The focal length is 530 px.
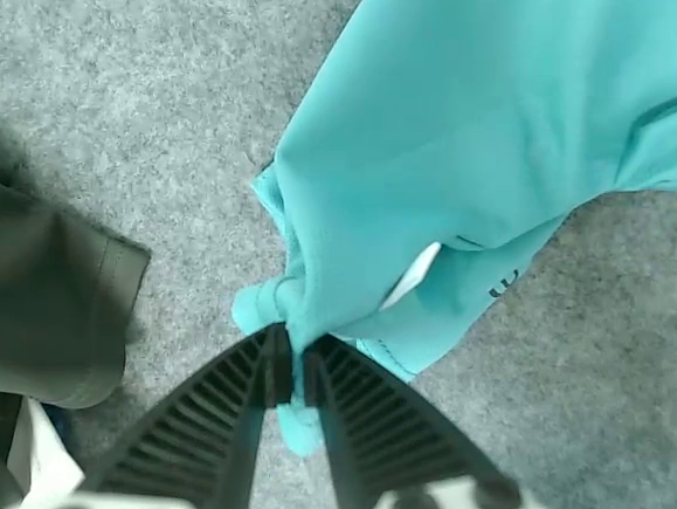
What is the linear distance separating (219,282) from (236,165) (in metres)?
0.050

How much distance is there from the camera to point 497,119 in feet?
0.583

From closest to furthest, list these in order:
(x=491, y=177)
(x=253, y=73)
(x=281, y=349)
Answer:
(x=281, y=349) → (x=491, y=177) → (x=253, y=73)

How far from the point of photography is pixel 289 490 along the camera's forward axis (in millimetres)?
234

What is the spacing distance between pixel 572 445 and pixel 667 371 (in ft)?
0.153

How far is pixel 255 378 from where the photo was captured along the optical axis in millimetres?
109

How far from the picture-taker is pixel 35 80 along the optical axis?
0.220 m

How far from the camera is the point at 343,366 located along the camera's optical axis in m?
0.115

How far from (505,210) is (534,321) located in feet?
0.186

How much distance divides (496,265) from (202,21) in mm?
148

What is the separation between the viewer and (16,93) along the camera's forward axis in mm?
222

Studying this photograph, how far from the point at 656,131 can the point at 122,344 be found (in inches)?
8.42

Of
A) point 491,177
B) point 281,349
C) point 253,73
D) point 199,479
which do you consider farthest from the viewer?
point 253,73

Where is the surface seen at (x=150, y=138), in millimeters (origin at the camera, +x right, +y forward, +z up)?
(-79, 218, 48)

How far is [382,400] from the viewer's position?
0.336 ft

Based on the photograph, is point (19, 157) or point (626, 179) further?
point (19, 157)

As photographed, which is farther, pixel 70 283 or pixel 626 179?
pixel 70 283

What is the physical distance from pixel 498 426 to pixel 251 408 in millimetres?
149

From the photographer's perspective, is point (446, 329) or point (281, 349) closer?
point (281, 349)

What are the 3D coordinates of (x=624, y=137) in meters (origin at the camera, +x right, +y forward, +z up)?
(0.095, 0.178, 0.039)

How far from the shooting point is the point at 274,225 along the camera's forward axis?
0.717ft

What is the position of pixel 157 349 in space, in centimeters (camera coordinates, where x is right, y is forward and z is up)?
(-8.0, 23.3, -4.2)

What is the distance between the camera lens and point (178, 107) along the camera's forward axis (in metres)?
0.215
